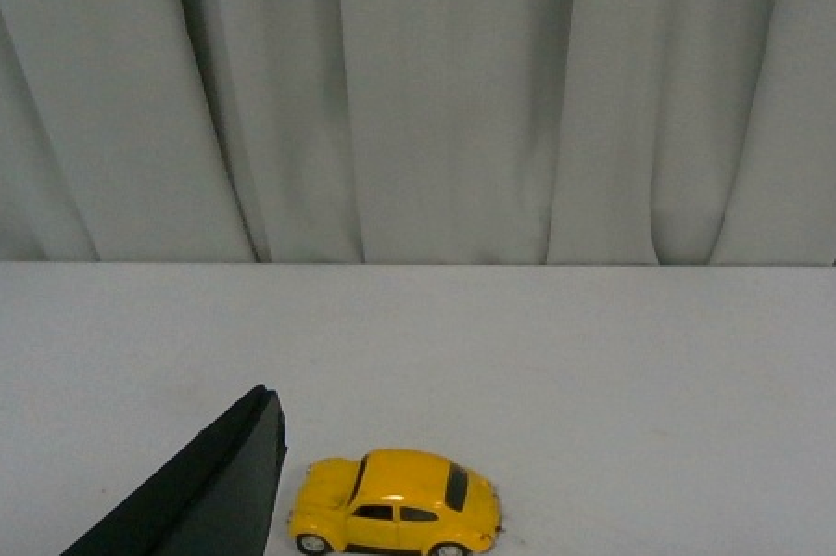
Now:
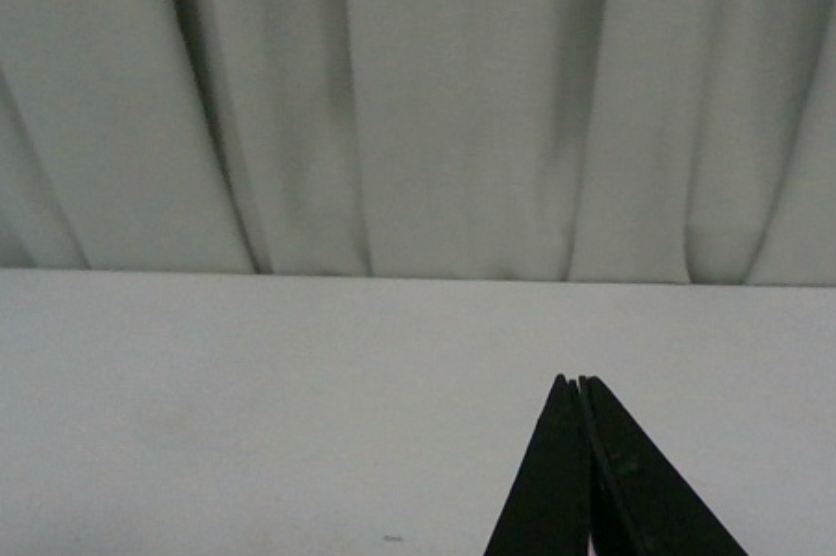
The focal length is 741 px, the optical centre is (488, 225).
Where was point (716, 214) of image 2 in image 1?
[679, 198]
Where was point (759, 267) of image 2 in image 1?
[720, 248]
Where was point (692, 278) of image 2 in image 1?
[660, 260]
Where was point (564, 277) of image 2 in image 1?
[542, 260]
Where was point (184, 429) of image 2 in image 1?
[193, 397]
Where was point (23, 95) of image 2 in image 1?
[42, 95]
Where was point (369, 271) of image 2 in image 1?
[362, 258]
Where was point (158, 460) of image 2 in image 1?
[171, 424]
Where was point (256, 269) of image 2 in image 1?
[257, 258]
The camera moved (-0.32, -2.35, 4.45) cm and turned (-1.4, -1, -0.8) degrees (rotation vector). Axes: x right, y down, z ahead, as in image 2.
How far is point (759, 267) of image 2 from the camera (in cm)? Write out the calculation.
Same point in image 1: (720, 248)
Lens distortion: small
Without the rotation = (720, 248) rotated by (1.4, 1, 0.8) degrees = (734, 233)
Disparity in y = 233 - 267 = -34 px
Pixels from centre = 233 - 225 = 8 px
Depth = (focal length * move down - pixels from centre * move ahead) / disparity = (741 * (-2.35) - 8 * 4.45) / (-34) = (-1741.35 - 35.6) / (-34) = -1776.95 / (-34) = 52.3 cm
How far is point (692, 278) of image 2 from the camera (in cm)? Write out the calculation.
Same point in image 1: (660, 260)
Lens distortion: small
Without the rotation = (660, 260) rotated by (1.4, 1, 0.8) degrees = (673, 244)
Disparity in y = 244 - 278 = -34 px
Pixels from centre = 244 - 225 = 19 px
Depth = (focal length * move down - pixels from centre * move ahead) / disparity = (741 * (-2.35) - 19 * 4.45) / (-34) = (-1741.35 - 84.55) / (-34) = -1825.9 / (-34) = 53.7 cm
